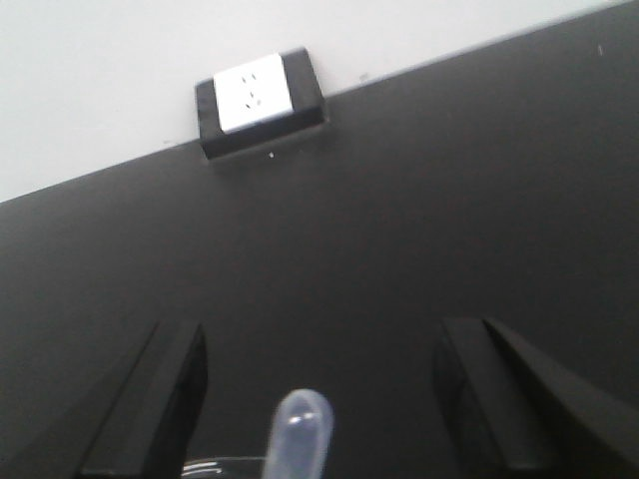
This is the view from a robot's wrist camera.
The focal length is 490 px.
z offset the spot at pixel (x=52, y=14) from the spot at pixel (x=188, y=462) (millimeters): 314
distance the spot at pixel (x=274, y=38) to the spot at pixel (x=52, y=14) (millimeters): 252
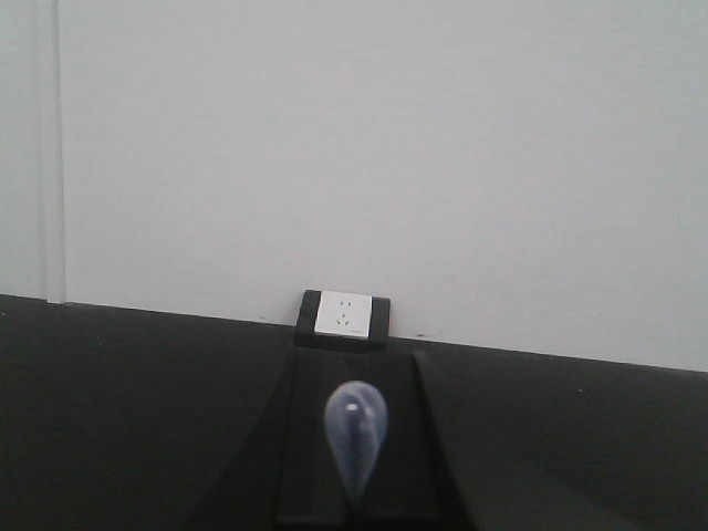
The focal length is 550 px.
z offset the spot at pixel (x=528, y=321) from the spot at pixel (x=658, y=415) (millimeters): 172
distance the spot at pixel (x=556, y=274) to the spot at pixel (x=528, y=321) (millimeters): 90
